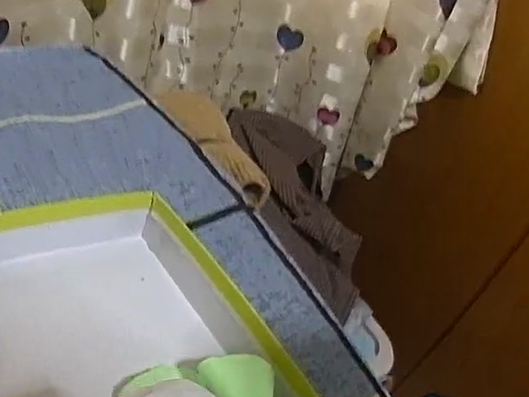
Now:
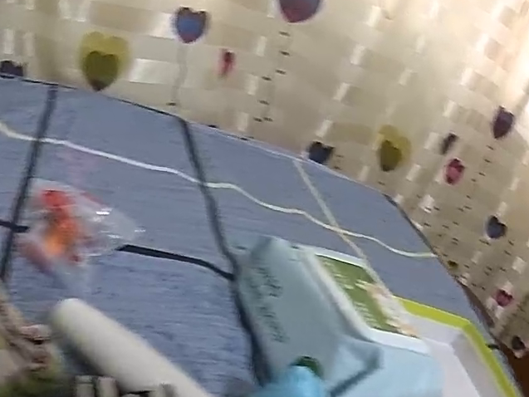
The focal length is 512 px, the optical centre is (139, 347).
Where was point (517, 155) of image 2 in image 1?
out of view
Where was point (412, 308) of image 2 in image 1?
[16, 220]
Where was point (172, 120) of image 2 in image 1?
out of view
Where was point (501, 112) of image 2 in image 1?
out of view
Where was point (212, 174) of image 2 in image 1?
out of view
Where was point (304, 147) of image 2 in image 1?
out of view
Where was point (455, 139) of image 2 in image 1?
out of view
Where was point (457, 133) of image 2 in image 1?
out of view
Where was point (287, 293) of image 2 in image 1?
out of view
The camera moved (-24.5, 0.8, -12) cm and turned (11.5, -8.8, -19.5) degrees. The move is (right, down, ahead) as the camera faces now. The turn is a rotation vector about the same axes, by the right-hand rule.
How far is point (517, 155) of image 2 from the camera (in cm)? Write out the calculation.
Same point in image 1: out of view, so can't triangulate
Estimated depth: about 71.9 cm
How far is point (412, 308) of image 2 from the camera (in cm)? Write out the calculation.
Same point in image 1: (16, 220)
Lens distortion: too large to triangulate
Estimated depth: about 39.9 cm
